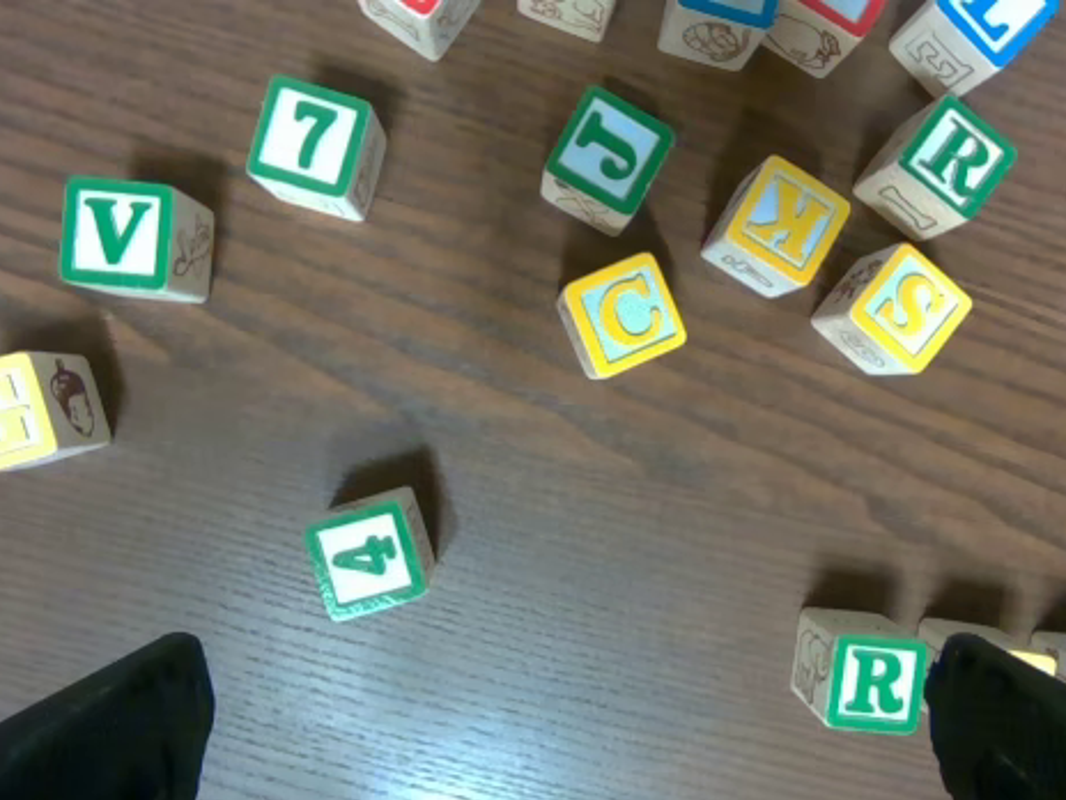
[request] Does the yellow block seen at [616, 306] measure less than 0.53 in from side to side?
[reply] nope
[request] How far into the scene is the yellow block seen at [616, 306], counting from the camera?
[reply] 222 mm
